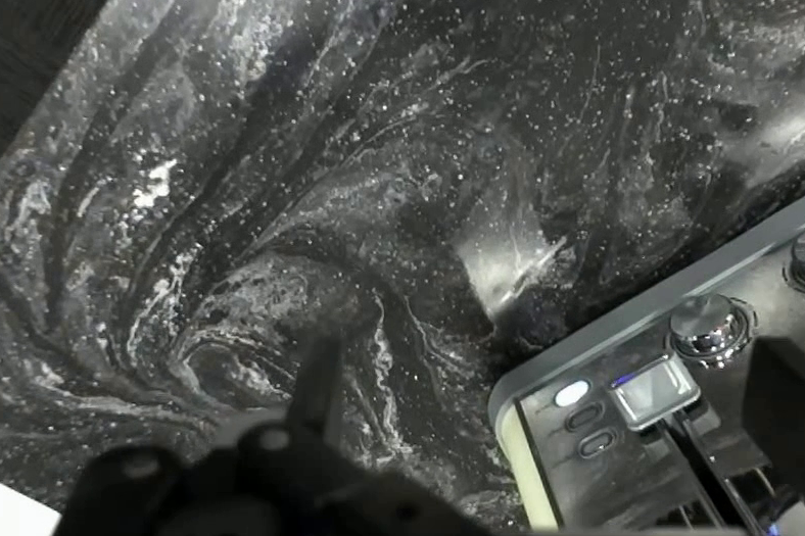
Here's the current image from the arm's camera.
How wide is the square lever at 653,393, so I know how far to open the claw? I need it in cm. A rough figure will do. 3 cm
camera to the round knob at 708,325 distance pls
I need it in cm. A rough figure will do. 31 cm
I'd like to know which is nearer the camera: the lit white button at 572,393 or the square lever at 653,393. The square lever
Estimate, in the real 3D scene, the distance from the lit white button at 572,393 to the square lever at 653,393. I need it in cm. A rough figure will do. 5 cm
